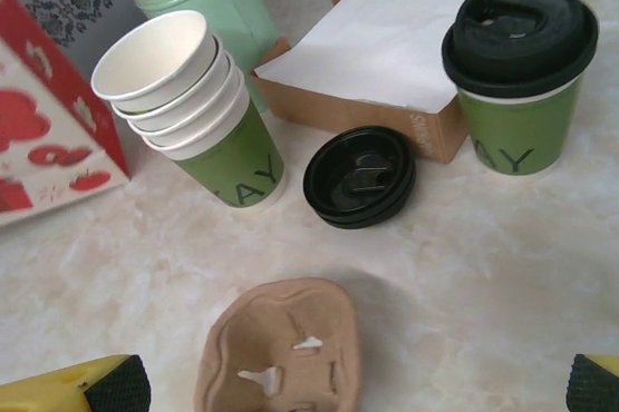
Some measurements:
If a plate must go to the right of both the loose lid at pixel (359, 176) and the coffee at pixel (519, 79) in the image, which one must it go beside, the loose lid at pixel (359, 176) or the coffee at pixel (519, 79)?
the coffee

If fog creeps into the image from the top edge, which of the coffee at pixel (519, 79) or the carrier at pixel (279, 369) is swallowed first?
the coffee

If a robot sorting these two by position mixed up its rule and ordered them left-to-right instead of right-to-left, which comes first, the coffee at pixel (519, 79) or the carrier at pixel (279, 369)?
the carrier

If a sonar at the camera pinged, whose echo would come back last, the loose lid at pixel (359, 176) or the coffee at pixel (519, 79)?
the loose lid

